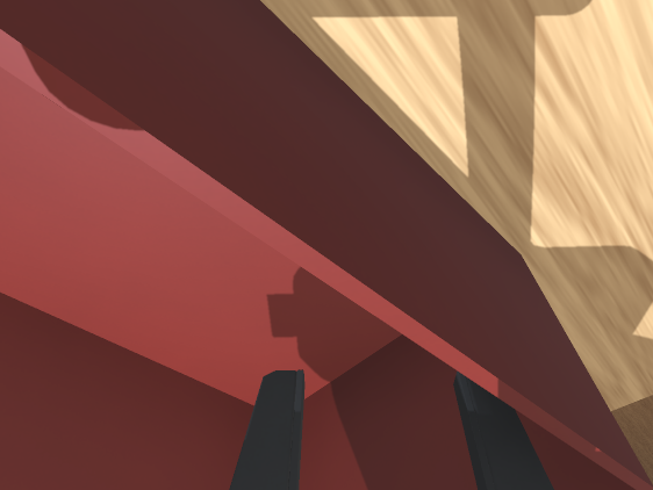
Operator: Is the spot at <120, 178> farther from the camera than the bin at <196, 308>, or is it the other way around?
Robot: The bin at <196, 308>.
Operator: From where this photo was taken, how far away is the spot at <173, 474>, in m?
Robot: 0.154 m.
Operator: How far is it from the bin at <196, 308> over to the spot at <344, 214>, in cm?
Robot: 11.0 cm.
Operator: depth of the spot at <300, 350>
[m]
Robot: 0.174 m.
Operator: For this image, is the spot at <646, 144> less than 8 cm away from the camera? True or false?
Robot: False.
